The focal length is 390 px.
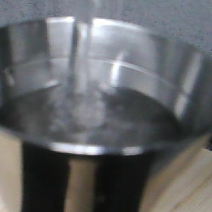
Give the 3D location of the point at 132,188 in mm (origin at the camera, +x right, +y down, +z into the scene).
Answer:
(4, 13, 62)

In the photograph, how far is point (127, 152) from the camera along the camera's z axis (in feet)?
0.182

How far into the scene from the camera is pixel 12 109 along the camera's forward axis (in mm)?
95

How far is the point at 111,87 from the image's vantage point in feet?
0.329

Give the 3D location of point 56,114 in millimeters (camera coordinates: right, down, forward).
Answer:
(-13, 2, 97)

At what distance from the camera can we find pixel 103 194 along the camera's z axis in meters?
0.062

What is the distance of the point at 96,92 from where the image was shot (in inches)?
3.91

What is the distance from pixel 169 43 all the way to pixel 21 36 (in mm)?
36

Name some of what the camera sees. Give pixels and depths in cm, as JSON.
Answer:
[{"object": "jigger", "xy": [90, 118], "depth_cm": 9.7}]

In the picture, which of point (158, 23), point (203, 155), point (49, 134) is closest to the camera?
point (49, 134)

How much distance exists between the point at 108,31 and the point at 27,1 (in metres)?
0.428

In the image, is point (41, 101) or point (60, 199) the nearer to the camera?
point (60, 199)

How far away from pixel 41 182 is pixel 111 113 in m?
0.039

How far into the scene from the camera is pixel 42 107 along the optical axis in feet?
0.320

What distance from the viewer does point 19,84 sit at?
9.8cm

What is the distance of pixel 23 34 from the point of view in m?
0.094

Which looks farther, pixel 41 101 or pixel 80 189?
pixel 41 101
